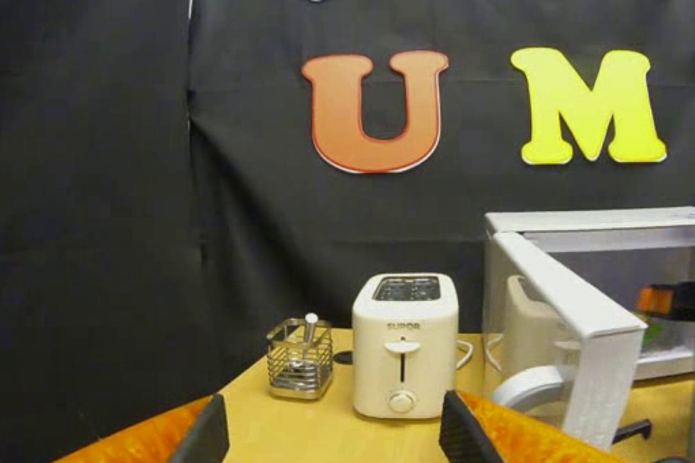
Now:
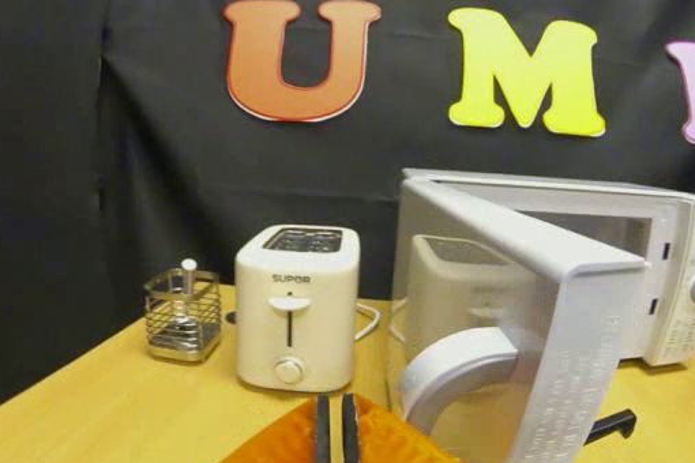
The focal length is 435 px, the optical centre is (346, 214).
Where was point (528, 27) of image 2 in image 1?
[585, 61]
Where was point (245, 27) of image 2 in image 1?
[324, 85]
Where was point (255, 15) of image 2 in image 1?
[331, 72]
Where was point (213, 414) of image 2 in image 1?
[336, 444]
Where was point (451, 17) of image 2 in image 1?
[514, 58]
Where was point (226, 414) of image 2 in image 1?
[348, 443]
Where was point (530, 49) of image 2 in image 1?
[590, 83]
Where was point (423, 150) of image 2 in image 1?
[500, 191]
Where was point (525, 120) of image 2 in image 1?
[592, 153]
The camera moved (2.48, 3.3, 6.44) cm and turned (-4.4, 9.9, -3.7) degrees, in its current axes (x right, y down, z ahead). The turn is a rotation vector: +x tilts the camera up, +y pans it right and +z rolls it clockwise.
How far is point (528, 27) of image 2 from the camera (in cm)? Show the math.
Same point in image 1: (585, 61)
Lens distortion: too large to triangulate
Depth ≈ 77.5 cm
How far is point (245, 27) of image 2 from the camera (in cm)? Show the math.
Same point in image 1: (324, 85)
Lens distortion: too large to triangulate
Depth ≈ 77.8 cm
